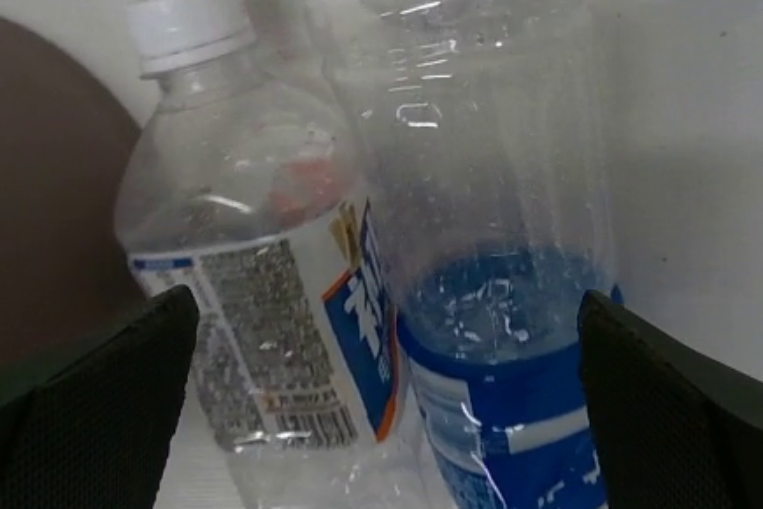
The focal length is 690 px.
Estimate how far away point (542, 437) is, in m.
0.180
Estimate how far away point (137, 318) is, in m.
0.123
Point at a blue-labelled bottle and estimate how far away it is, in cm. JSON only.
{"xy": [462, 51], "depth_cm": 19.5}
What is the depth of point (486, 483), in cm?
19.0
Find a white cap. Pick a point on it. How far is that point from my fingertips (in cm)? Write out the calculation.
Where the fingertips would meet: at (385, 306), depth ≈ 14.9 cm
White cap: at (193, 25), depth ≈ 16.6 cm
Ahead = object depth - fingertip depth = 16.6 - 14.9 = 1.7 cm
Right of the fingertips ≈ -4.7 cm
Down from the fingertips ≈ -6.6 cm
Distance = √(ahead² + right² + down²) = √(1.7² + (-4.7)² + (-6.6)²) = 8.3 cm
